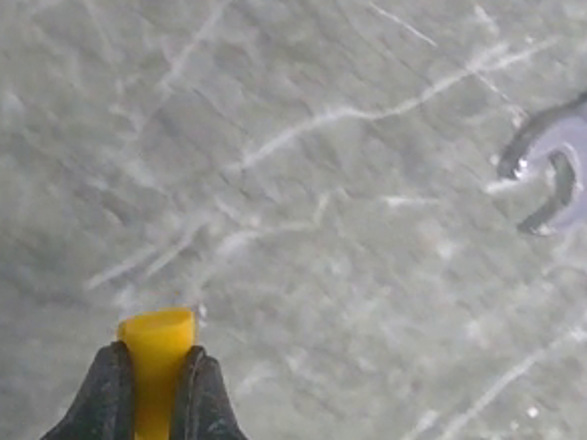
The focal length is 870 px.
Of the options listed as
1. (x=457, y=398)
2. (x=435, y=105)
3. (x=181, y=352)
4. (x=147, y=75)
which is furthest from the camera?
(x=457, y=398)

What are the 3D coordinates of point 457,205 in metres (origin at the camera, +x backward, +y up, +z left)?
(-0.311, 0.004, -0.056)

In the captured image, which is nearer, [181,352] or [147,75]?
[181,352]

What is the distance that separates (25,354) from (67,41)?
87 millimetres

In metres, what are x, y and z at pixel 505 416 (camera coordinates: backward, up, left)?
(-0.351, -0.079, -0.083)

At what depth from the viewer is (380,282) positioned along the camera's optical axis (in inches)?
11.86

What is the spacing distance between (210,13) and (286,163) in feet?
0.171

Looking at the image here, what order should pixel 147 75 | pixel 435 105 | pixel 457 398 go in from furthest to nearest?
pixel 457 398, pixel 435 105, pixel 147 75

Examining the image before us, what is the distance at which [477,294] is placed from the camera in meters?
0.327

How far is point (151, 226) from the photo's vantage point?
0.821 feet

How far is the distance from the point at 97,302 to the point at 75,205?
0.030 meters

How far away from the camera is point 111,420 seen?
0.106m

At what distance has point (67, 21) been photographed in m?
0.225

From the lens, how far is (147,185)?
0.811 ft

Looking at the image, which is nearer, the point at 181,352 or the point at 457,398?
the point at 181,352

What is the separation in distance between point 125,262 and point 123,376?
0.410 feet

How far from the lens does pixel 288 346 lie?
0.287m

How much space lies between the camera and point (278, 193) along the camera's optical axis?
27.1 cm

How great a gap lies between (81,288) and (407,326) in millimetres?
123

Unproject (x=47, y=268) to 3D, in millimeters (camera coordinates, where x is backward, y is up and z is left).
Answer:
(-236, -13, 69)

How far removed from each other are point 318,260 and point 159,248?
57 millimetres

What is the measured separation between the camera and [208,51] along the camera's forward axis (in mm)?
248
